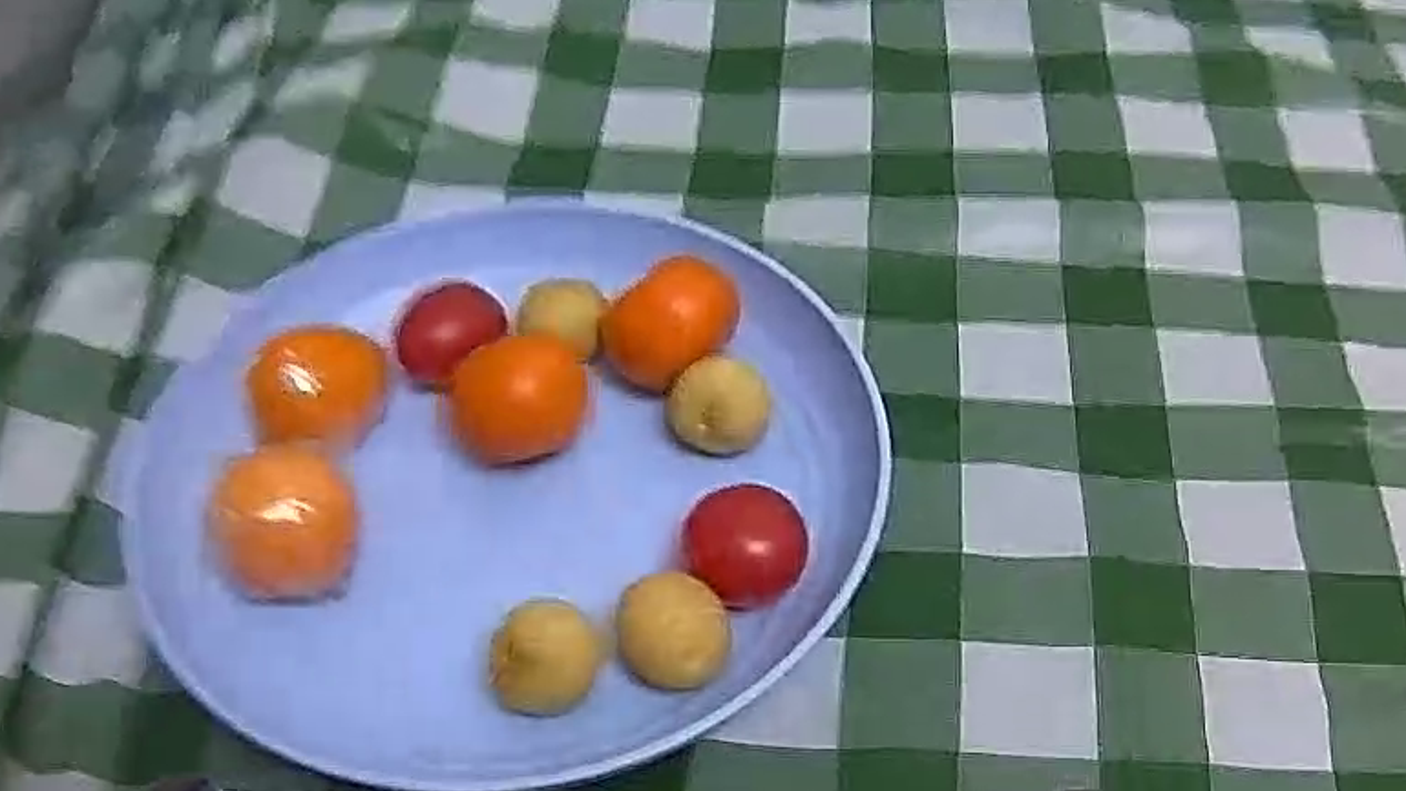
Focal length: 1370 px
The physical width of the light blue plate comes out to 19 centimeters.
